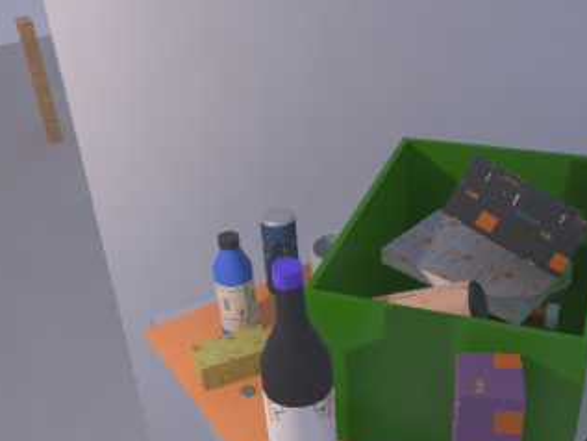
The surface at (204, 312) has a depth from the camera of 123.2 centimeters.
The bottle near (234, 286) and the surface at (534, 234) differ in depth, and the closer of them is the surface at (534, 234).
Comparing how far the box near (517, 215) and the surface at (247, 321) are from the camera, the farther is the surface at (247, 321).
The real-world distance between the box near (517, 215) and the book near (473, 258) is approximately 11.1 centimeters.
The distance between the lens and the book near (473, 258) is 102.6 centimeters.
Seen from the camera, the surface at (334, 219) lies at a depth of 160.3 centimeters.
